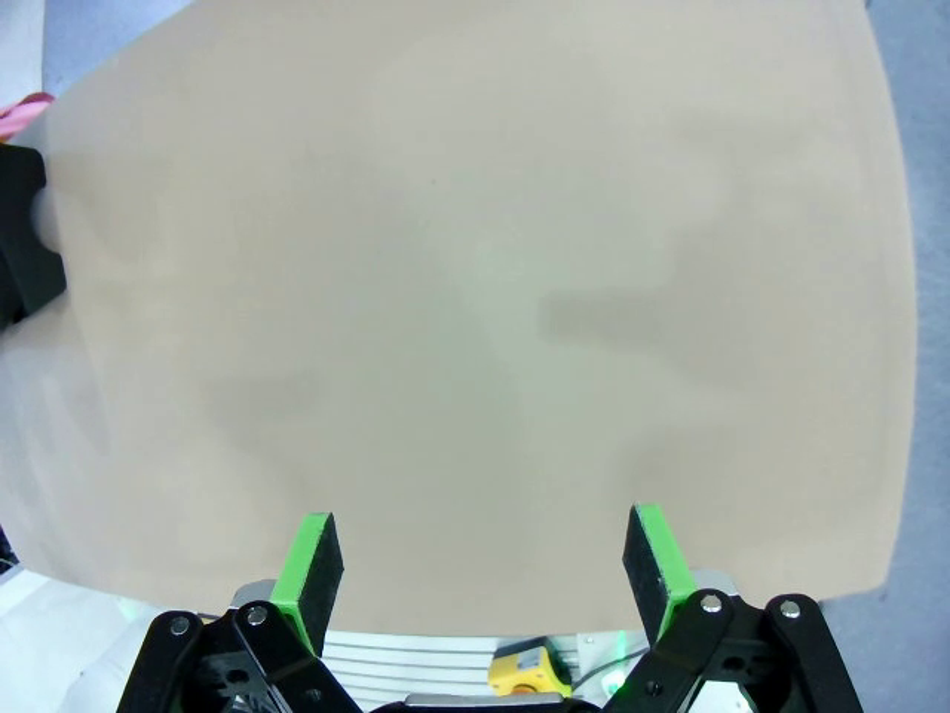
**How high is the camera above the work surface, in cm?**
35.2 cm

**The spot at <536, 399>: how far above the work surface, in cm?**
0.0 cm

